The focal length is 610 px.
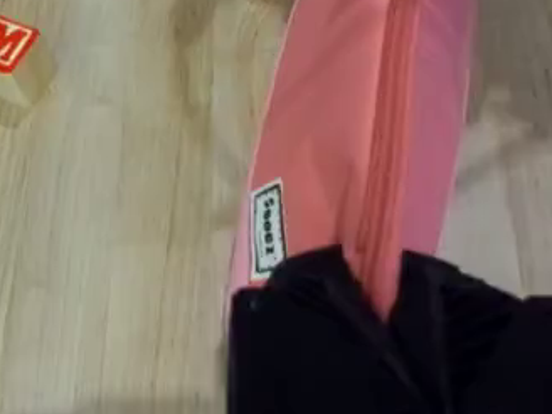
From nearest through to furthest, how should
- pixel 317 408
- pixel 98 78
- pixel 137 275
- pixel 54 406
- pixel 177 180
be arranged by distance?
pixel 317 408 < pixel 54 406 < pixel 137 275 < pixel 177 180 < pixel 98 78

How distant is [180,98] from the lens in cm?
31.5

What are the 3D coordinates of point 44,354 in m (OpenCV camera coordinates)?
(-0.101, 0.065, 0.259)

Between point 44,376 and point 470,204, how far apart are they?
8.14 inches

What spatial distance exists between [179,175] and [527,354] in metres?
0.21

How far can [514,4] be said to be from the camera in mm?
343

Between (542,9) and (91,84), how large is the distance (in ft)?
0.80

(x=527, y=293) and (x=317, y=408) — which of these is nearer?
(x=317, y=408)

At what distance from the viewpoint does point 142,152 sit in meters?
0.30

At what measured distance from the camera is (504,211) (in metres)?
0.29

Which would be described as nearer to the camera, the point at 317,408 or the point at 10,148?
the point at 317,408

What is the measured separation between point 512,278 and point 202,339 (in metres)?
0.14

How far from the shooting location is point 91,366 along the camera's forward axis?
25.8 cm

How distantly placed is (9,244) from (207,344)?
0.11 metres

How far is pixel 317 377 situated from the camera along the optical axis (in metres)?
0.11

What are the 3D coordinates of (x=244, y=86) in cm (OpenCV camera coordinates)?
(-1.7, -6.2, 31.8)

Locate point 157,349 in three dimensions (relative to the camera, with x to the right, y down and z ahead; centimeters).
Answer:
(-5.2, 6.2, 26.2)

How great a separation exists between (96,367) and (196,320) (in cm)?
4.7

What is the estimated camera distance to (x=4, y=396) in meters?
0.25

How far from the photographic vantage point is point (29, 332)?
10.36 inches

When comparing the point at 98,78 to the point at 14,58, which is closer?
the point at 14,58

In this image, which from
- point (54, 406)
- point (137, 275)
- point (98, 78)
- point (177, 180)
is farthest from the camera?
point (98, 78)

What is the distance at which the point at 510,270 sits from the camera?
11.08 inches
